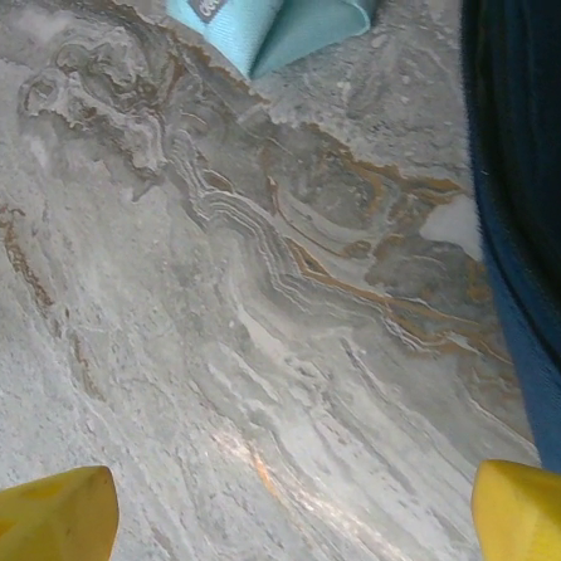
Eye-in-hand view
Q1. how far ahead along the gripper direction is the pale teal fabric pouch
A1. ~11.0 centimetres

Q2. Across and up/down, how far is the pale teal fabric pouch from where the TCP is pointing?
A2. left: 1.0 centimetres; up: 8.3 centimetres

